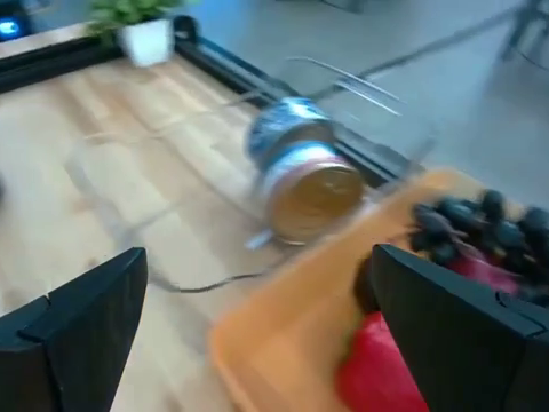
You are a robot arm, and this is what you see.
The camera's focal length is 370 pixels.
[request] how much do we shift the wrist sideways to center the fingers on the small dark round fruit at (492, 198)
In m, please. Just the number. Positive means right.
[reply] +0.177
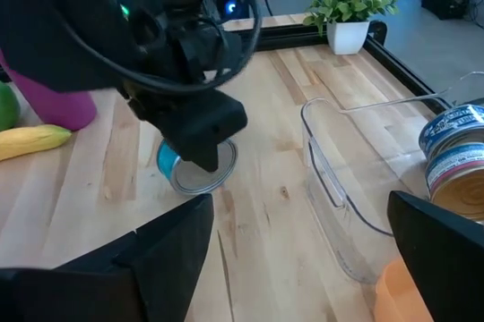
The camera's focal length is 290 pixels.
[request] how much do we shift the wrist sideways to center the fingers on the blue tuna can at (465, 124)
In m, please. Just the number. Use signs: + is right.
[reply] +0.189
